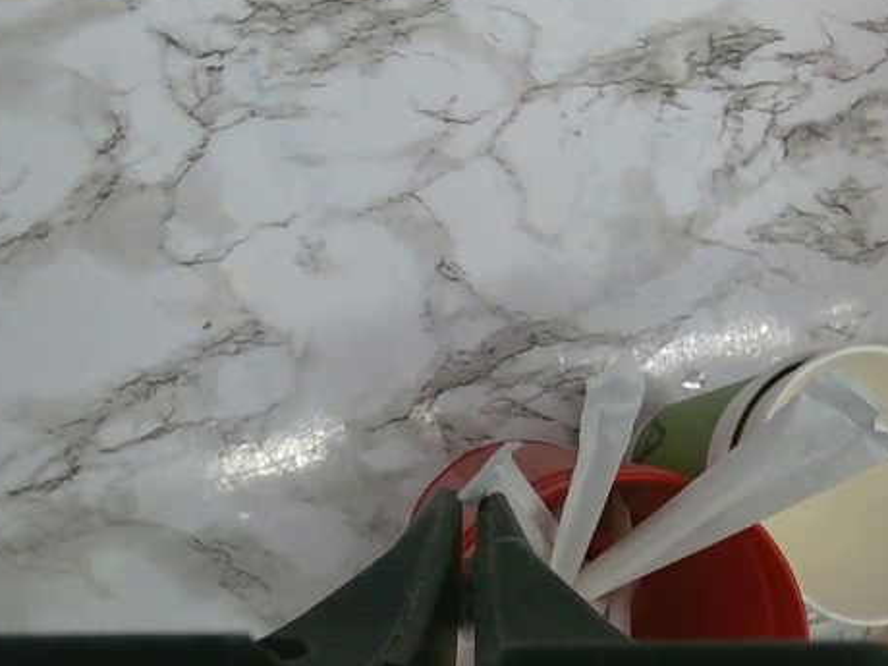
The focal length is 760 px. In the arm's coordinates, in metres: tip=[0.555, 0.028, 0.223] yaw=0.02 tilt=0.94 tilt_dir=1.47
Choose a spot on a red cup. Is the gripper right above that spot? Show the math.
Red cup: pixel (734, 591)
Going straight down, the gripper lands at: (416, 477)
Offset right in the image ≈ 0.089 m
Offset up in the image ≈ -0.031 m
Image right, in the arm's axes = (cos(yaw), sin(yaw)) = (cos(0.02), sin(0.02)) = (1.000, 0.020)
Image up, in the arm's axes = (-sin(yaw), cos(yaw)) = (-0.020, 1.000)
Move = offset right * image right + offset up * image up = 0.089 * (1.000, 0.020) + (-0.031) * (-0.020, 1.000) = (0.090, -0.029) m
New position = tip + move = (0.555, 0.028) + (0.090, -0.029) = (0.645, -0.001) m
Distance to move = sqrt(0.090^2 + (-0.029)^2) = 0.095 m
Lined up (within 0.02 m)? 0.095 >= 0.02, so no
